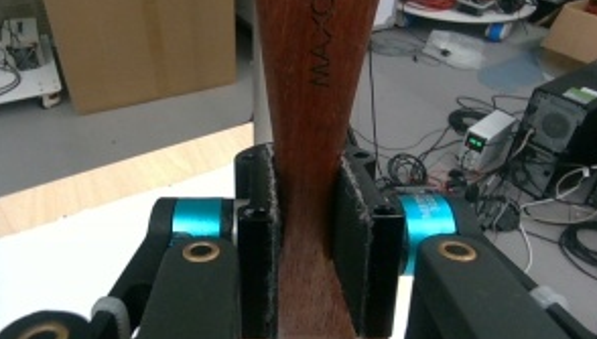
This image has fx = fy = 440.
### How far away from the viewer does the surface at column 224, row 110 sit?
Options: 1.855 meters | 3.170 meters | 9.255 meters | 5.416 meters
1.855 meters

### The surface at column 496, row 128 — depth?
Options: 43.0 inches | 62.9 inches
62.9 inches

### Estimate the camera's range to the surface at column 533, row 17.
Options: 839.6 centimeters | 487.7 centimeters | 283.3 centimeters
283.3 centimeters

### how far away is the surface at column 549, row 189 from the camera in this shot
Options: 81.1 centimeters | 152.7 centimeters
152.7 centimeters

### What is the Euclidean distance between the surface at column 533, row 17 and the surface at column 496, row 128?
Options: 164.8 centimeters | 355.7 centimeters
164.8 centimeters

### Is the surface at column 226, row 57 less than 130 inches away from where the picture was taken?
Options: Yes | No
Yes

